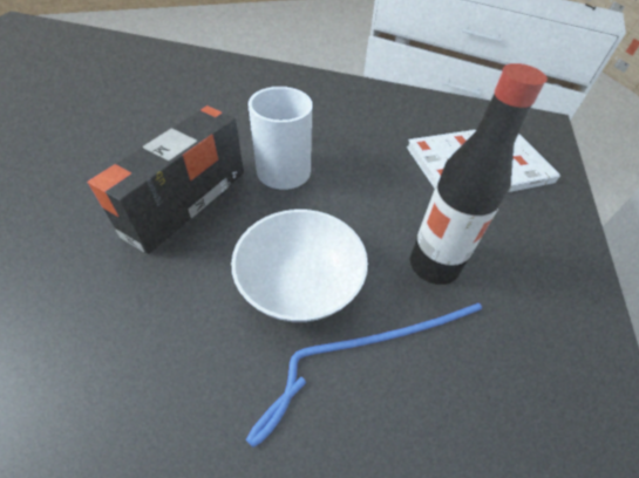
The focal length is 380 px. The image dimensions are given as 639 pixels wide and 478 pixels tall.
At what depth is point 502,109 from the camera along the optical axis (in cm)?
26.9

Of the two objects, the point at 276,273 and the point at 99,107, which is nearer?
the point at 276,273

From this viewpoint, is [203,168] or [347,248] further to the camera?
[203,168]

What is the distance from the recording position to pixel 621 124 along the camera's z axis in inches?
87.45

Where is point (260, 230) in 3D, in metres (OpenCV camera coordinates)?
(-0.064, -0.010, 0.418)

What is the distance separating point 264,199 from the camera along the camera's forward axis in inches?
19.38

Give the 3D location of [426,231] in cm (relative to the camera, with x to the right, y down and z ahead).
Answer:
(10.9, -0.8, 38.2)

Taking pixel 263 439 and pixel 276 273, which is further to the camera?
pixel 276 273

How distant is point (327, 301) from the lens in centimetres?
39.3

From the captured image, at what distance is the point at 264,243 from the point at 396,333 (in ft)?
0.562

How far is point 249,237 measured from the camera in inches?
16.02

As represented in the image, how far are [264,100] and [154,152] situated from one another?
14.8 centimetres

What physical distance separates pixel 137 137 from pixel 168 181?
204mm

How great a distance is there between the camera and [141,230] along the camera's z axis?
405 millimetres

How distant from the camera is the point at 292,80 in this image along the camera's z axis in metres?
0.681

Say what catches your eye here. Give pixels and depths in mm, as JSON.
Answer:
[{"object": "bottle", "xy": [475, 179], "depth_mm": 307}, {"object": "box", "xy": [170, 178], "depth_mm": 408}, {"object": "bowl", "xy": [299, 265], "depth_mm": 425}]

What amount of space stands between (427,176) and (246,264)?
0.946ft

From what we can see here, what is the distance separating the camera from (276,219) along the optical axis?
42.4cm
